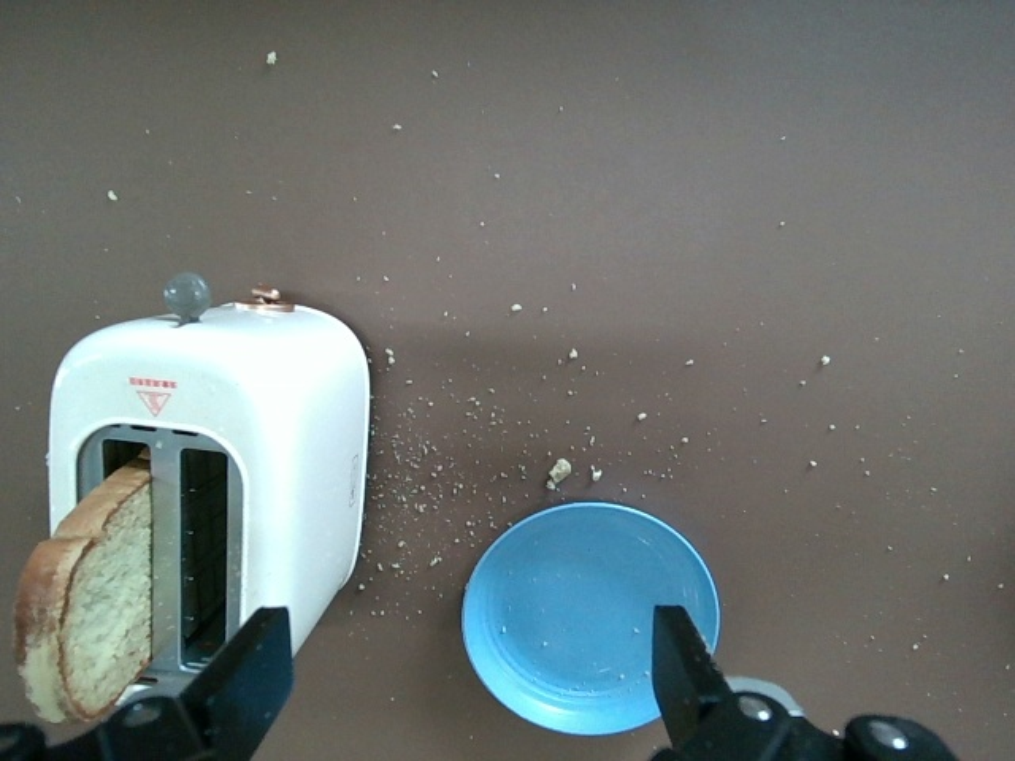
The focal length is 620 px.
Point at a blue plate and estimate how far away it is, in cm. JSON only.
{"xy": [565, 590], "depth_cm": 48.6}
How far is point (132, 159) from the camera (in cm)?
43.9
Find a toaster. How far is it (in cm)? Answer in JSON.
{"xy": [241, 395], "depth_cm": 30.3}
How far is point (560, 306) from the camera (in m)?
0.45
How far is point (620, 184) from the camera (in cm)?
43.1
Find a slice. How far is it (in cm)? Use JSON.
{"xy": [83, 609], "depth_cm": 27.2}
